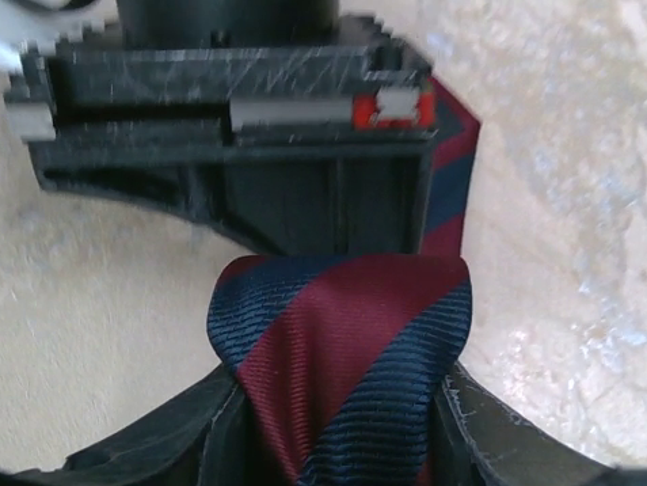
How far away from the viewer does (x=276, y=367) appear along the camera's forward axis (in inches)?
4.15

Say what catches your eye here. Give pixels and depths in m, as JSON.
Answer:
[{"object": "black housing", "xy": [204, 122], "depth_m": 0.143}]

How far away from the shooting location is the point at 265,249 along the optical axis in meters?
0.173

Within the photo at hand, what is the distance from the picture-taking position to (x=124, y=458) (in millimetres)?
75

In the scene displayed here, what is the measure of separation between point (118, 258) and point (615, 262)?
19.3 cm

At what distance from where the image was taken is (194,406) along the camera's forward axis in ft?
0.316

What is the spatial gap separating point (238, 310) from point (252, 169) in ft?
0.197

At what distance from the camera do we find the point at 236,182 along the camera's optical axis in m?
0.165

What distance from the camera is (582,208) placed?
23.7 cm

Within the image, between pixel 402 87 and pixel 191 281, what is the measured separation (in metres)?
0.119

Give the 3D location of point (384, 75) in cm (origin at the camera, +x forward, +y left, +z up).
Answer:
(13.2, -1.4, 3.8)

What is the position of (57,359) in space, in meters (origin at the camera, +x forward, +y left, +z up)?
(0.207, 0.090, -0.039)

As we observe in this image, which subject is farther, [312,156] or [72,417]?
[72,417]

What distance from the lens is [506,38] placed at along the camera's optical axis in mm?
265

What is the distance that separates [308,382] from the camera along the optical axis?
0.106 metres

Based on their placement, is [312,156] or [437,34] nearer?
[312,156]

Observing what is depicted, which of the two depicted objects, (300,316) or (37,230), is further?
(37,230)

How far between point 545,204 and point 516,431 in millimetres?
173
